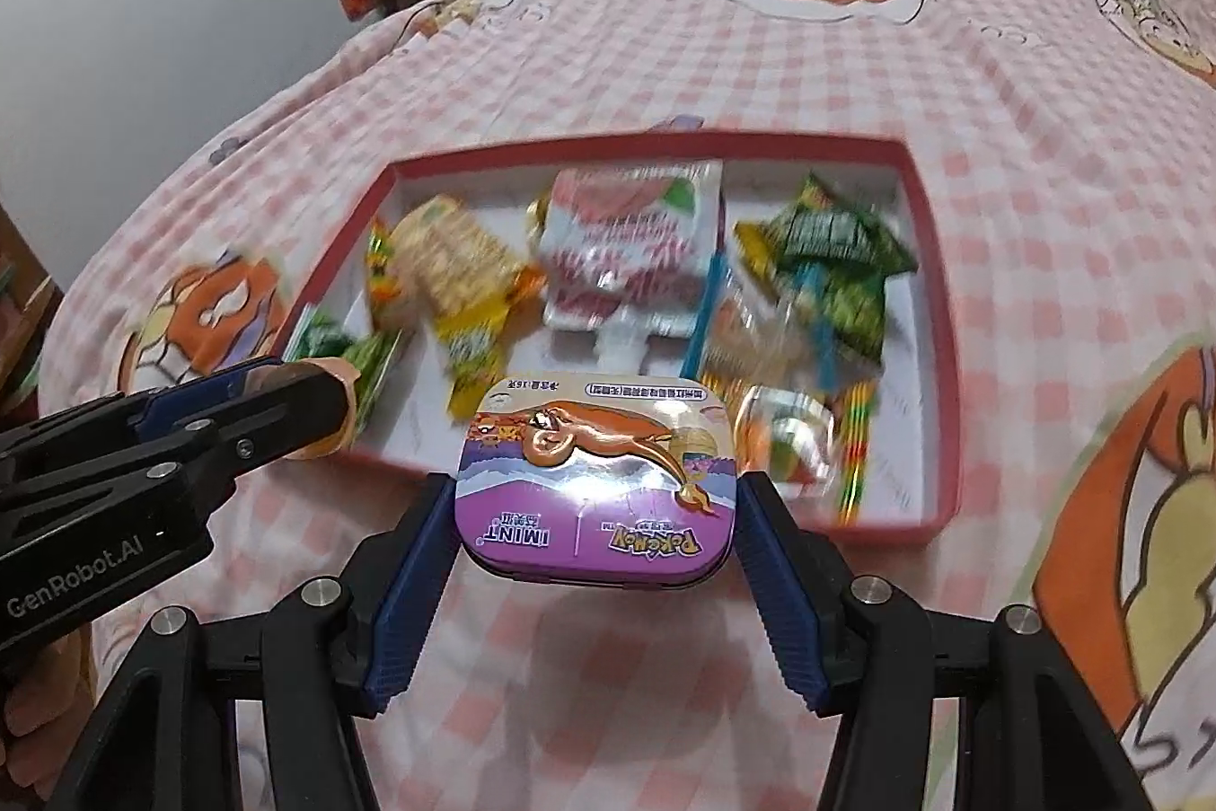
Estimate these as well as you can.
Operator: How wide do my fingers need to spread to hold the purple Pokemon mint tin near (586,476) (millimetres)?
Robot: 56 millimetres
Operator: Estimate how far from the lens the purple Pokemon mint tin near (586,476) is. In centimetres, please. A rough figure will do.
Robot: 11 centimetres
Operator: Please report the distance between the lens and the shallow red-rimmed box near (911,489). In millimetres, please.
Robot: 157 millimetres
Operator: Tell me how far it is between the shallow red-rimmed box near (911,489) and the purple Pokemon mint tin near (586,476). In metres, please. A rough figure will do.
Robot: 0.12 metres
